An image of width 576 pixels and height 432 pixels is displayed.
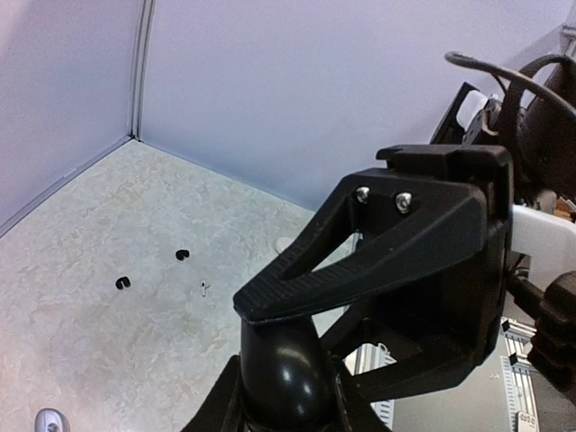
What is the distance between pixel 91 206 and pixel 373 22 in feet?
2.46

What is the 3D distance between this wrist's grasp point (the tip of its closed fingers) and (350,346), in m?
0.05

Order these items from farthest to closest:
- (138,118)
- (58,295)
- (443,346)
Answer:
(138,118) → (58,295) → (443,346)

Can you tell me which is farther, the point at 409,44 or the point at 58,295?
the point at 409,44

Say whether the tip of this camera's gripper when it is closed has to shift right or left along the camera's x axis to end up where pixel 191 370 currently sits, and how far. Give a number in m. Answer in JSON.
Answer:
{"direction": "left", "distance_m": 0.145}

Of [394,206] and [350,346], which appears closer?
[394,206]

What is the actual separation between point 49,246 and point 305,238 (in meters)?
0.60

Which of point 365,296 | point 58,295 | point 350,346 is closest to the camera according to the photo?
point 365,296

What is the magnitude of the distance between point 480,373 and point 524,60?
0.73 metres

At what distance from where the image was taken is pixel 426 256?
0.265 feet

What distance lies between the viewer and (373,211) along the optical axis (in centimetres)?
11.2

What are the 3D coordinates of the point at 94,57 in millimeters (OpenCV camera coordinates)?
(-455, -369, 571)

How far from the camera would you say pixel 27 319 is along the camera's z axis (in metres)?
0.36

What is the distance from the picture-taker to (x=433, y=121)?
2.165 feet

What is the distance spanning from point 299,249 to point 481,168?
2.85 inches

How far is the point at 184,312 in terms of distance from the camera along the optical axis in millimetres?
487

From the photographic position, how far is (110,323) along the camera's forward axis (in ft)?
1.39

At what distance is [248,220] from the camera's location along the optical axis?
713mm

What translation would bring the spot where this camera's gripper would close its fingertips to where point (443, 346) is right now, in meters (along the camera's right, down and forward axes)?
(0.064, 0.002, 0.013)

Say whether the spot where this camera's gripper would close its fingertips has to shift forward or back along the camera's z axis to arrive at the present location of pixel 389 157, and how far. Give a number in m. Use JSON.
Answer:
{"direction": "forward", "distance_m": 0.036}

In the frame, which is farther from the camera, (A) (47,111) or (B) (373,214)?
(A) (47,111)

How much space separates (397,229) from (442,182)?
0.02 metres

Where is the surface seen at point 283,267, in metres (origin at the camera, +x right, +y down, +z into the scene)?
(-0.001, 0.018, 0.096)

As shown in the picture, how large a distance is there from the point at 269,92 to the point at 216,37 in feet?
0.66

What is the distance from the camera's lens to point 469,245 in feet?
0.27

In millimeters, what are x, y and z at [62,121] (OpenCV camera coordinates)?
(-517, -211, 561)

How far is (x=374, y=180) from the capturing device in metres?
0.12
